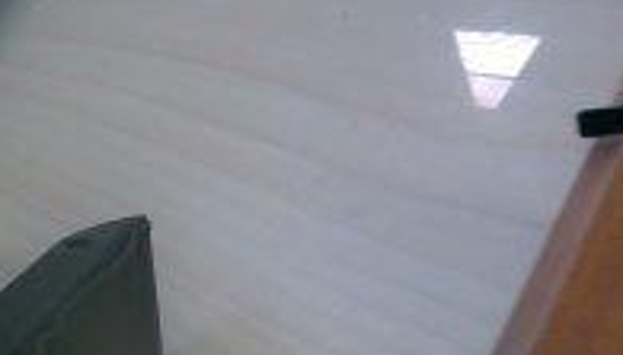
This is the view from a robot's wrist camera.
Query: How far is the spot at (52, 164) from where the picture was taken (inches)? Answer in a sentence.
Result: Along the camera's viewing axis, the spot at (52, 164) is 7.9 inches out.
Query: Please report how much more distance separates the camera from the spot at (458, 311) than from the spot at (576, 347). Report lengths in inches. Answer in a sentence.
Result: From the viewpoint, the spot at (458, 311) is farther than the spot at (576, 347) by approximately 2.1 inches.
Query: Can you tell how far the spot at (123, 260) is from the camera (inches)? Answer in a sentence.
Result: Seen from the camera, the spot at (123, 260) lies at a depth of 3.4 inches.
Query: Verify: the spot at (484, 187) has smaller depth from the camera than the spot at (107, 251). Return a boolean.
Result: false
